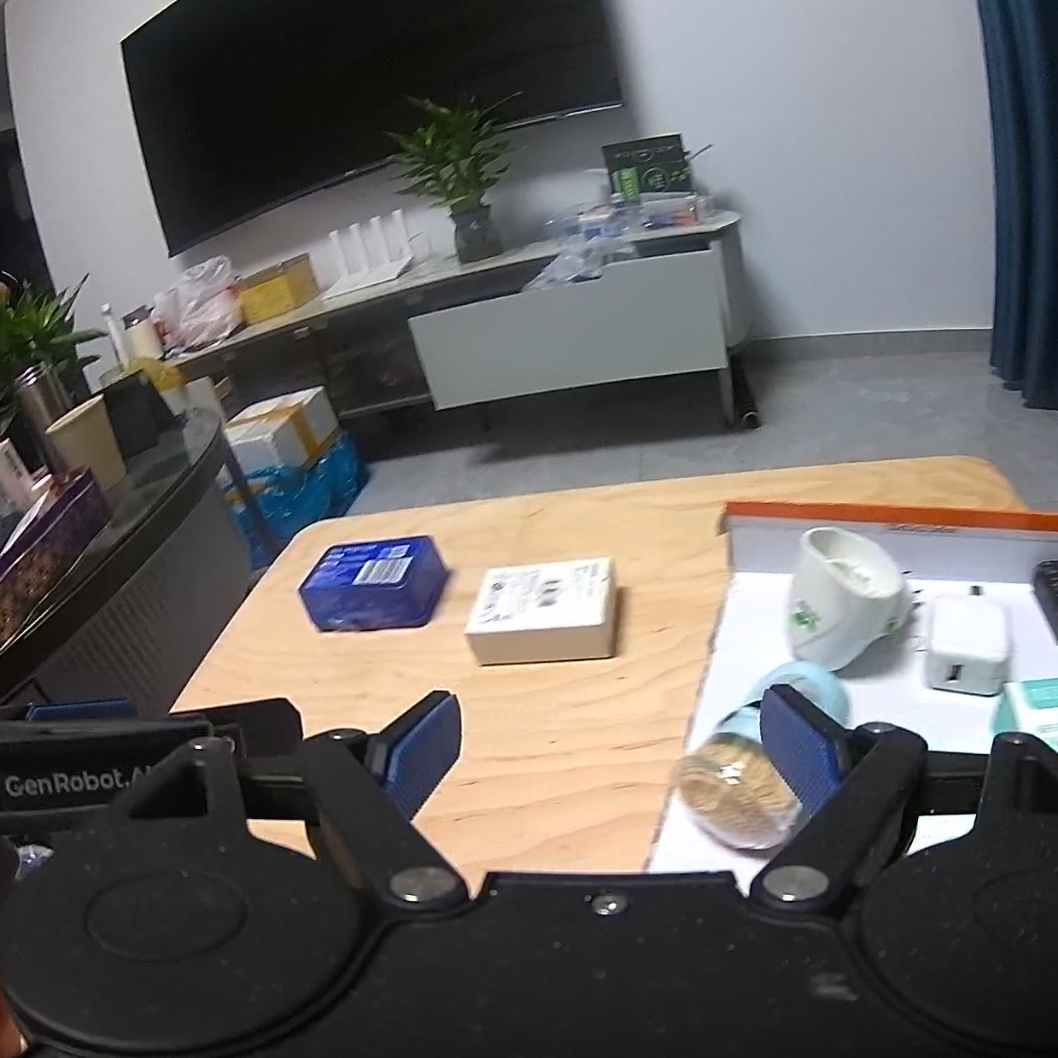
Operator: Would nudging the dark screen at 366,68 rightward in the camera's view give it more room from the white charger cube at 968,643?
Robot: no
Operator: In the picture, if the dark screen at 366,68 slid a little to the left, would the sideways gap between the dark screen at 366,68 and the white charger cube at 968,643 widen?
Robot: yes
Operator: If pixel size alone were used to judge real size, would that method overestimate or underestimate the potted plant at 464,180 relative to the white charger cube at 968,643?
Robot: underestimate
